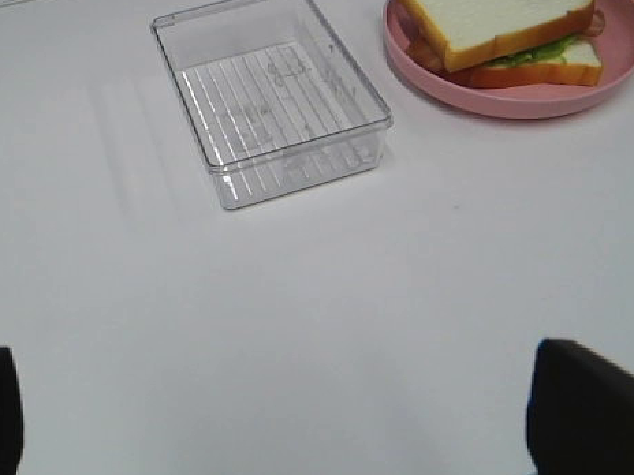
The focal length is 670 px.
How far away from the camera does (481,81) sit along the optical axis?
538 mm

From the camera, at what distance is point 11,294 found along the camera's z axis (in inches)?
16.83

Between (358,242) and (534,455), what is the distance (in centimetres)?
33.3

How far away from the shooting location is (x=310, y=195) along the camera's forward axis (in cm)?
48.2

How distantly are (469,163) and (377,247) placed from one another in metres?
0.106

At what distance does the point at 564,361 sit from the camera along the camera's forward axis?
11.2 centimetres

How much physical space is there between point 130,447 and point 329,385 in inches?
4.51

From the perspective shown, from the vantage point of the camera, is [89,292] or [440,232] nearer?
[89,292]

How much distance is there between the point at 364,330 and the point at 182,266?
12.7 centimetres

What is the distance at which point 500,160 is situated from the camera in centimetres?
50.2

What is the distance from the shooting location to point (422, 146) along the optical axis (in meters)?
0.512

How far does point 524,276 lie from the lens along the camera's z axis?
43.7cm

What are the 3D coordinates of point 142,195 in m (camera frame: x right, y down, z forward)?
(-0.126, -0.030, 0.482)

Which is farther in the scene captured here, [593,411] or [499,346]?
[499,346]

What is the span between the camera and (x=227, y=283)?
0.433 metres

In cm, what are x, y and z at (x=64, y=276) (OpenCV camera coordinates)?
(-16.6, 2.6, 43.7)

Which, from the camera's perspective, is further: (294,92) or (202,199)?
(294,92)

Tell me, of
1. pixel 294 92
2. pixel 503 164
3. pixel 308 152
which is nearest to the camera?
pixel 308 152

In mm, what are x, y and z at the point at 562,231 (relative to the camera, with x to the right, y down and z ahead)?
(162, -4, 460)

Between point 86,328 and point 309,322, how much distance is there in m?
0.138

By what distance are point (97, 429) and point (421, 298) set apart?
0.206 m

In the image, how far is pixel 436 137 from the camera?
1.700 feet

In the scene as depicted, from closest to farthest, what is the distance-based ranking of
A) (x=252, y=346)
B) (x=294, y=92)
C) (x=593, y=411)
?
(x=593, y=411) < (x=252, y=346) < (x=294, y=92)
